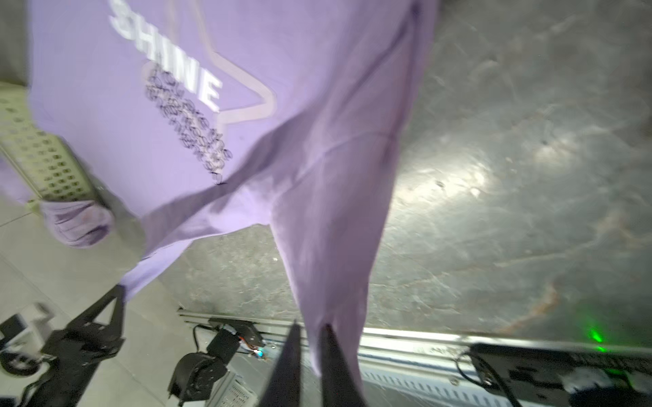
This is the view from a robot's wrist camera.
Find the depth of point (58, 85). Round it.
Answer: 14 in
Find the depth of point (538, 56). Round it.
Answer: 5 in
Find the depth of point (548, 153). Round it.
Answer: 6 in
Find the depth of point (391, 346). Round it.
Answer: 12 in
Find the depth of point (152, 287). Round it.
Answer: 28 in
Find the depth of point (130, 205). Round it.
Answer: 19 in
